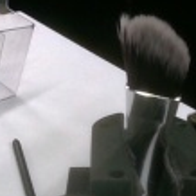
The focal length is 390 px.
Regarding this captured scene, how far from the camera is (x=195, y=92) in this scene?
0.977 metres

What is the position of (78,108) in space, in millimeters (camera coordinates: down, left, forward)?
(13, 23, 455)

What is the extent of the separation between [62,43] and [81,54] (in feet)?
0.117

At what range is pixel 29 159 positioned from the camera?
35.4cm

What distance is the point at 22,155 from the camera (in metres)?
0.348

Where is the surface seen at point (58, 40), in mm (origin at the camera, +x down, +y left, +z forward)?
(-87, 60, 604)

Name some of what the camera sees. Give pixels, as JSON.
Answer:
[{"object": "dark bristles", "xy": [153, 51]}, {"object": "makeup brush", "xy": [152, 99]}]

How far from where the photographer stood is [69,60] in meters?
0.556

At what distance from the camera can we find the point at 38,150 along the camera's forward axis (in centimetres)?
36.9

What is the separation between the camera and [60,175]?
348 millimetres

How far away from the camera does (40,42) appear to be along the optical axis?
57.5cm

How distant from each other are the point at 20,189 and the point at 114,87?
246mm

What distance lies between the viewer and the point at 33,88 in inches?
18.04
